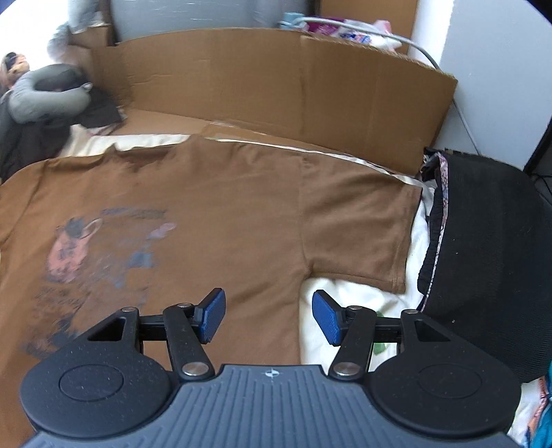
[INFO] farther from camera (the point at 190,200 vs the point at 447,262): the point at 190,200
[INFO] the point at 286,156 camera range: 430 millimetres
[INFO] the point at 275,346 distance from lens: 253 millimetres
